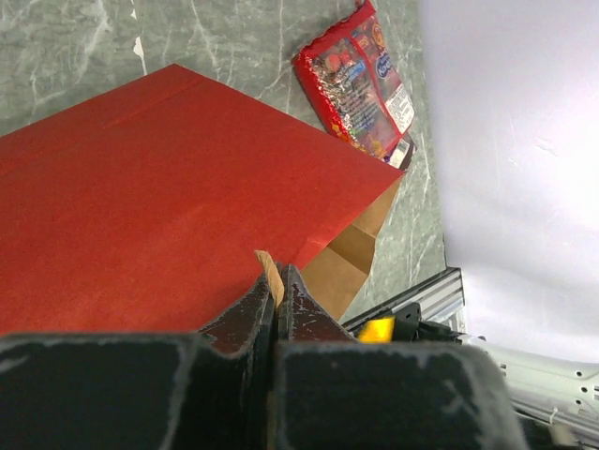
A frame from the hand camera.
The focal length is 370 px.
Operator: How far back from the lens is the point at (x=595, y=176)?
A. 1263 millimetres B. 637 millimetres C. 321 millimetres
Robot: B. 637 millimetres
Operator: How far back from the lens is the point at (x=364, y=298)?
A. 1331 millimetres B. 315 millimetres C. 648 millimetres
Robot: C. 648 millimetres
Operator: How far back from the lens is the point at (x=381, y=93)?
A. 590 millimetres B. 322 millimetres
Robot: A. 590 millimetres
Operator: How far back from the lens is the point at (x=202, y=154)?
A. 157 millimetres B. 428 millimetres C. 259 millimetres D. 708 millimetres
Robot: C. 259 millimetres
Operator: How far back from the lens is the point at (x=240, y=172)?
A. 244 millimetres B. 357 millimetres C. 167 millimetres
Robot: A. 244 millimetres
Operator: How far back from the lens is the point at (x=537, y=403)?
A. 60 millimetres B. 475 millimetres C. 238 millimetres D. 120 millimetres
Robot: B. 475 millimetres
